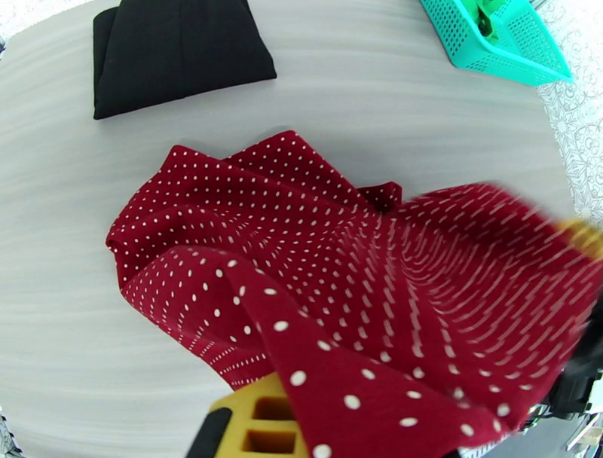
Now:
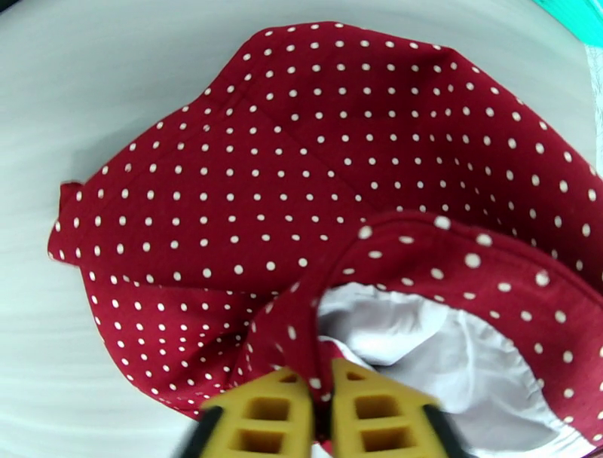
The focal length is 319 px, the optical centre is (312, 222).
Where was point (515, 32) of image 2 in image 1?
[460, 100]
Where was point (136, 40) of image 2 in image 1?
[249, 140]
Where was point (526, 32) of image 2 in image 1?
[470, 97]
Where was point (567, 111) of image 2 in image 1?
[519, 143]
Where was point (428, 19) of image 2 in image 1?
[395, 113]
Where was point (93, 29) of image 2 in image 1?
[223, 132]
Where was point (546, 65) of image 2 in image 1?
[491, 115]
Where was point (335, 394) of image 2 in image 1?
on the gripper
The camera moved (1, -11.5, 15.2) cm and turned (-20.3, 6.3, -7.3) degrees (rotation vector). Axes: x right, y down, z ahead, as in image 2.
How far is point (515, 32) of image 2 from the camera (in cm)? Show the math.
In image 1: (460, 100)
Lens distortion: too large to triangulate
Estimated depth ≈ 23.8 cm
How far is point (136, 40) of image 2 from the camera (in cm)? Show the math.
In image 1: (249, 140)
Lens distortion: too large to triangulate
Estimated depth ≈ 12.8 cm
